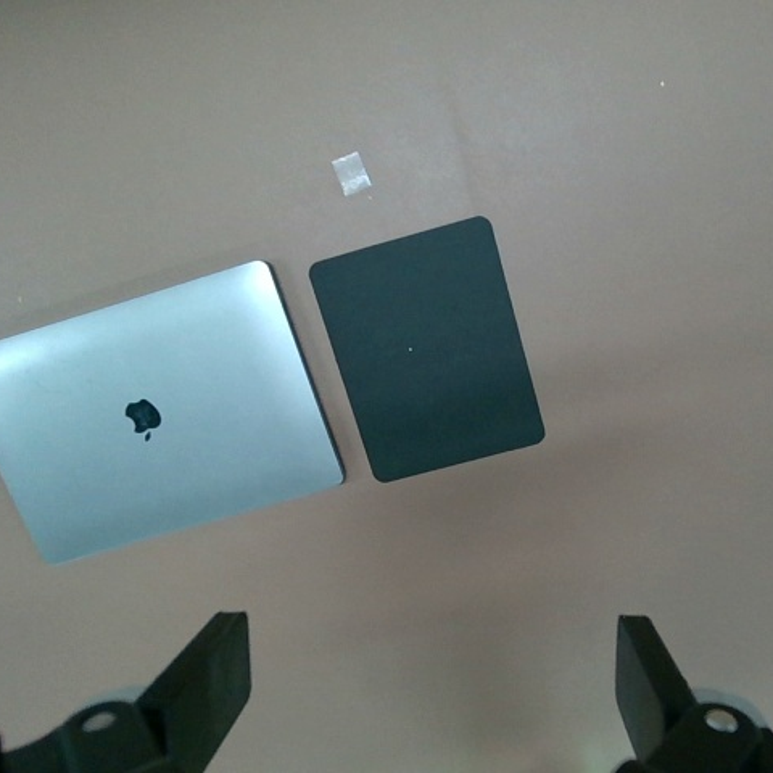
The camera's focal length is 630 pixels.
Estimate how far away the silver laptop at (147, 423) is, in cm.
57.0
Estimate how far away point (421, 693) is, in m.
0.63
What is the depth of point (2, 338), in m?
0.55
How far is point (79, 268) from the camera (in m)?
0.54
